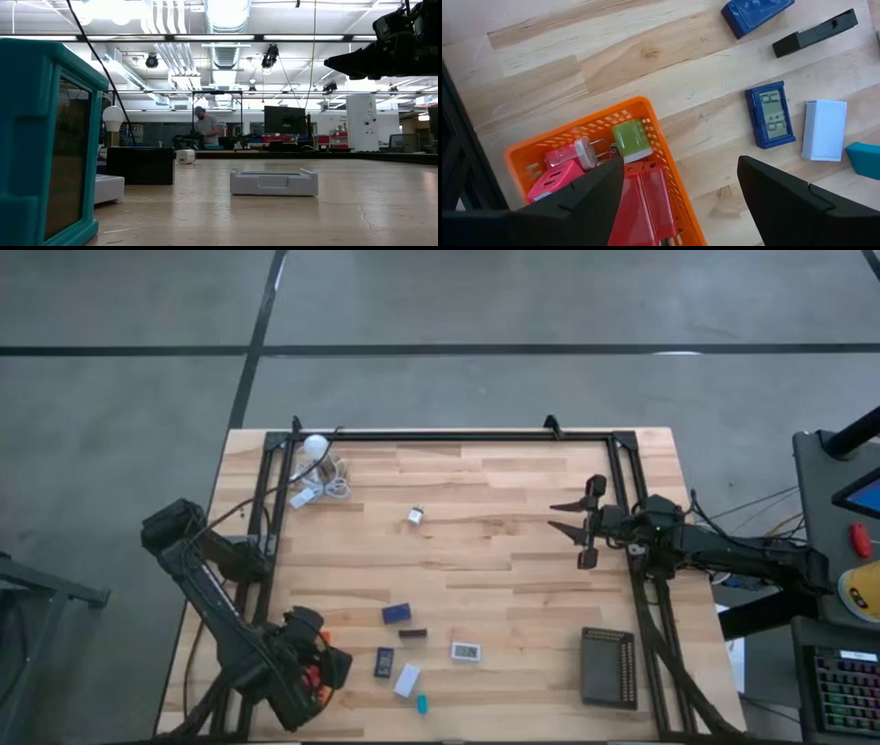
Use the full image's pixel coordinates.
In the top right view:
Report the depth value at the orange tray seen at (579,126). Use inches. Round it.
6 in.
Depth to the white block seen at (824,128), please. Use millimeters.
217 mm.
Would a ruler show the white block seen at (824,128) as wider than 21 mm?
Yes.
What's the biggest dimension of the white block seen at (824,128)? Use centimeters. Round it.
6 cm.
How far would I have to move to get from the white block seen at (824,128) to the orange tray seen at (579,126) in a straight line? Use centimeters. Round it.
23 cm.
